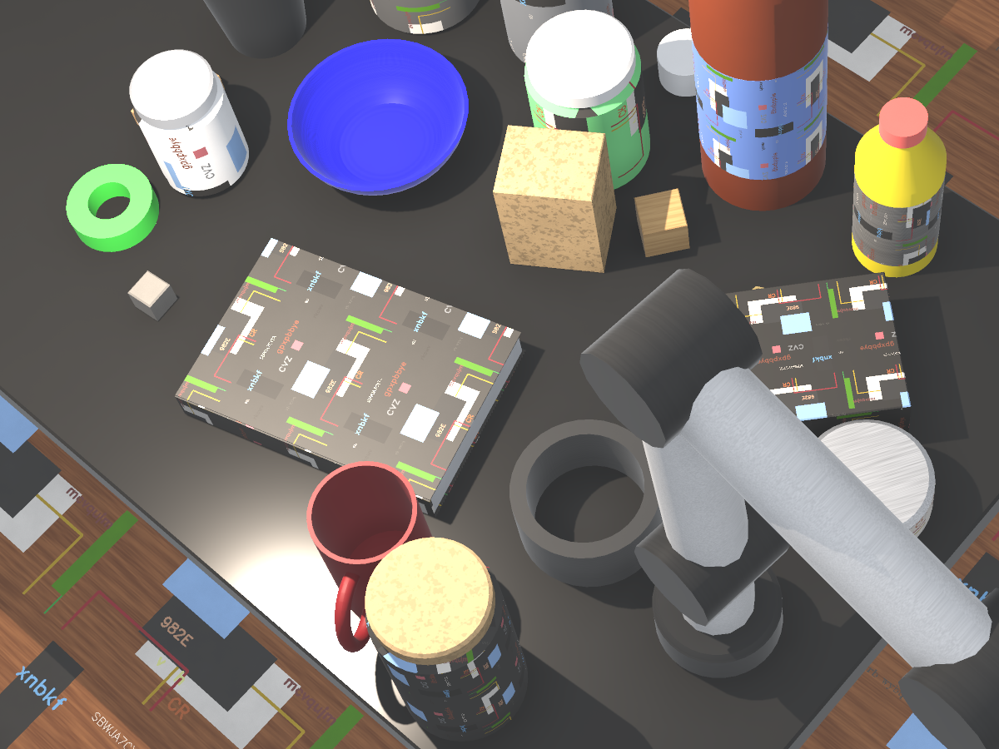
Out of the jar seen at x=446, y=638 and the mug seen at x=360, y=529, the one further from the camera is the mug.
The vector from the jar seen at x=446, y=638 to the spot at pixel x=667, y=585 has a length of 0.14m.
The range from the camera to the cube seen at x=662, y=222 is 1.41m.
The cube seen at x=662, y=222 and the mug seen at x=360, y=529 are 0.30m apart.
